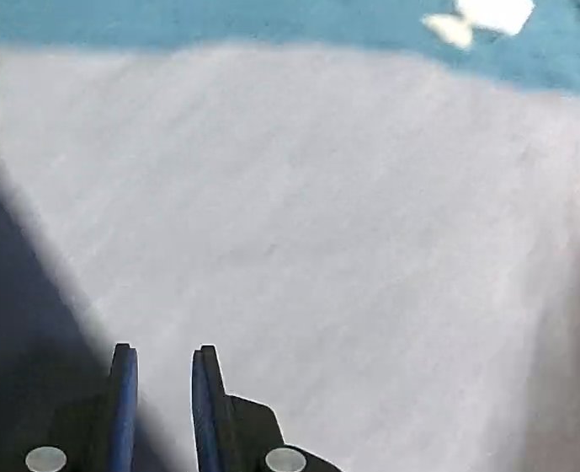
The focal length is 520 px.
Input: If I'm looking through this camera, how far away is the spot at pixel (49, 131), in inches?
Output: 8.8 inches.
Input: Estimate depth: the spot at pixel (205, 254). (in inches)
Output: 8.8 inches.
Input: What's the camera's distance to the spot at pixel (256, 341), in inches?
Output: 8.5 inches.
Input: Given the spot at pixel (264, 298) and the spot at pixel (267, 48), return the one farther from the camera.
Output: The spot at pixel (267, 48).
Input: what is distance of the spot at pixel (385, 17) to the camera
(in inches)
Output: 12.5 inches.
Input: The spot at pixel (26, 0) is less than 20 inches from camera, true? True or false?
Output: True.
